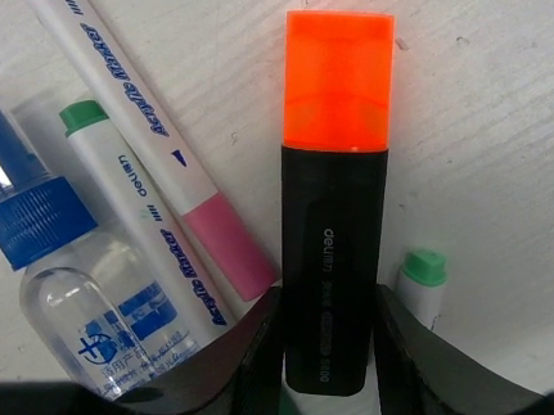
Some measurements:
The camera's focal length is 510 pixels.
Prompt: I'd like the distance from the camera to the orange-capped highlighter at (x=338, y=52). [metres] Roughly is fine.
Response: From the viewpoint of this photo, the orange-capped highlighter at (x=338, y=52) is 0.11 m away.

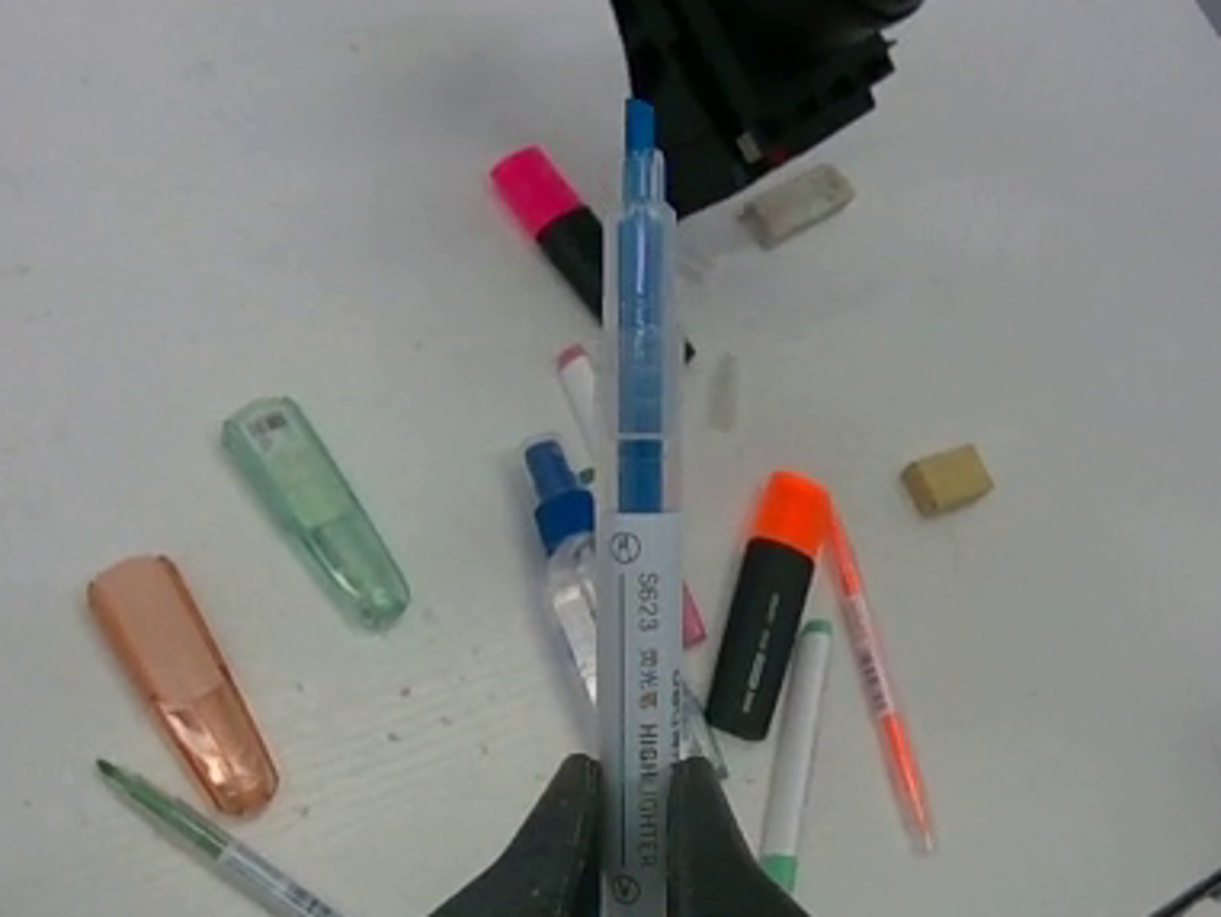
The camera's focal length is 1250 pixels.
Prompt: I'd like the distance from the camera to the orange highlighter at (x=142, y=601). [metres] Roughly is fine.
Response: From the viewpoint of this photo, the orange highlighter at (x=142, y=601) is 0.37 m away.

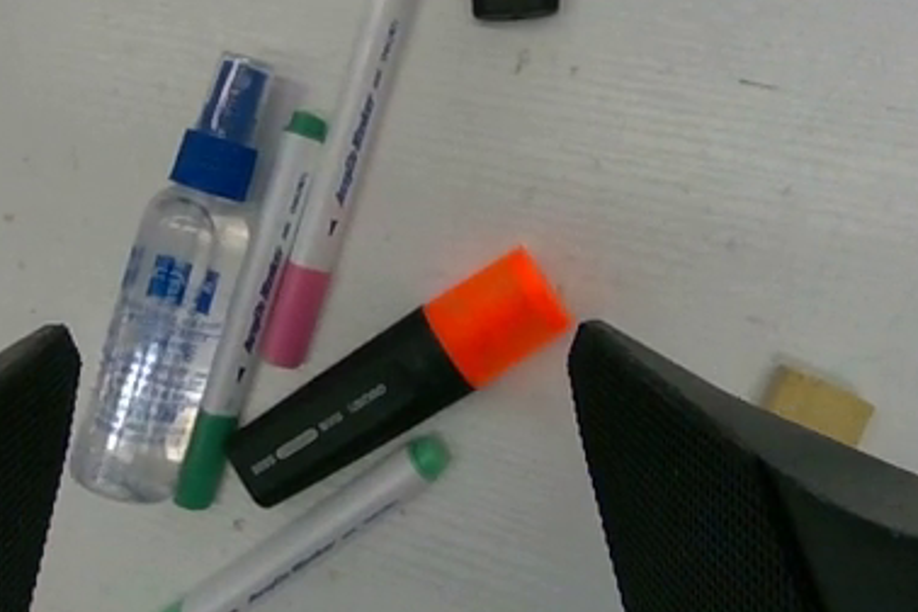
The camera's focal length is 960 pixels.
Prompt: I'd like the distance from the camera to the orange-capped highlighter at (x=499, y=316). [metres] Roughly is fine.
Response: From the viewpoint of this photo, the orange-capped highlighter at (x=499, y=316) is 0.25 m away.

